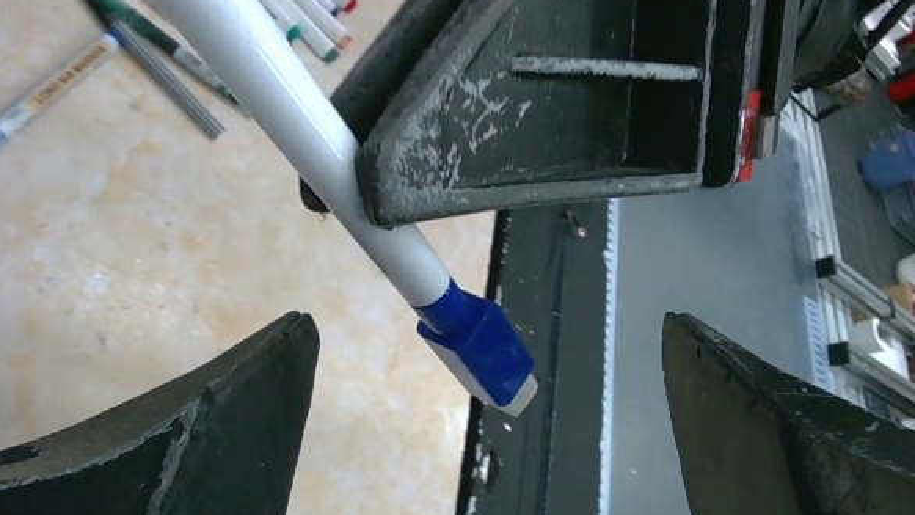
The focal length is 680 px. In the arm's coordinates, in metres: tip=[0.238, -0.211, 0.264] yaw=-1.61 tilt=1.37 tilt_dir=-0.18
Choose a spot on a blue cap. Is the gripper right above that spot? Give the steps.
Blue cap: pixel (468, 327)
Spot straight below the gripper: (188, 465)
Offset right in the picture ≈ -0.018 m, after correcting for the viewing angle (in raw pixels, the point is right of the landing spot)
Offset up in the picture ≈ -0.008 m, after correcting for the viewing angle (in raw pixels, the point is above the landing spot)
Picture right, in the arm's axes = (cos(yaw), sin(yaw)) = (cos(-1.61), sin(-1.61)) = (-0.039, -0.999)
Picture up, in the arm's axes = (-sin(yaw), cos(yaw)) = (0.999, -0.039)
Move = offset right · picture right + offset up · picture up = -0.018 · (-0.039, -0.999) + (-0.008) · (0.999, -0.039) = (-0.007, 0.018) m
Goal = tip + move = (0.238, -0.211) + (-0.007, 0.018) = (0.231, -0.193) m
Distance to move = √((-0.007)² + 0.018²) = 0.019 m
Lined up (within 0.02 m)? 0.019 < 0.02, so yes
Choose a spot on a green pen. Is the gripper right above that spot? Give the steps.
Green pen: pixel (107, 5)
Spot straight below the gripper: (188, 465)
Offset right in the picture ≈ -0.096 m
Offset up in the picture ≈ 0.249 m
Picture right, in the arm's axes = (cos(yaw), sin(yaw)) = (cos(-1.61), sin(-1.61)) = (-0.039, -0.999)
Picture up, in the arm's axes = (-sin(yaw), cos(yaw)) = (0.999, -0.039)
Move = offset right · picture right + offset up · picture up = -0.096 · (-0.039, -0.999) + 0.249 · (0.999, -0.039) = (0.252, 0.086) m
Goal = tip + move = (0.238, -0.211) + (0.252, 0.086) = (0.490, -0.125) m
Distance to move = √(0.252² + 0.086²) = 0.266 m
Lined up (within 0.02 m)? 0.266 ≥ 0.02, so no
